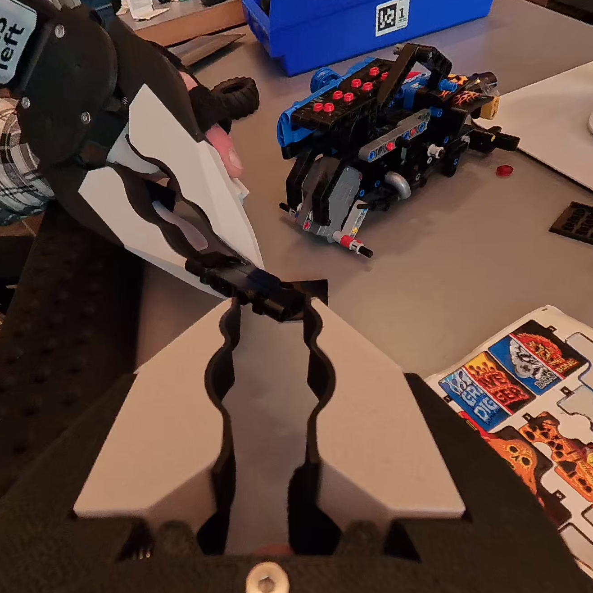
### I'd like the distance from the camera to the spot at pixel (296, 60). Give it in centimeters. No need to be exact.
I'd say 49 centimeters.

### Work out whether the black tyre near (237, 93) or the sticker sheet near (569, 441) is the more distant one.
The black tyre is the farther one.

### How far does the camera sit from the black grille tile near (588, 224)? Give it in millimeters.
About 251 millimeters from the camera.

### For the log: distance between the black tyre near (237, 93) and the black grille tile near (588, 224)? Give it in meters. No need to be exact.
I'd say 0.36 meters.

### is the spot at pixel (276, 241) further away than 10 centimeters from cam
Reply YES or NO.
YES

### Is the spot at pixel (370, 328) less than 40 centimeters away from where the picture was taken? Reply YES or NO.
YES

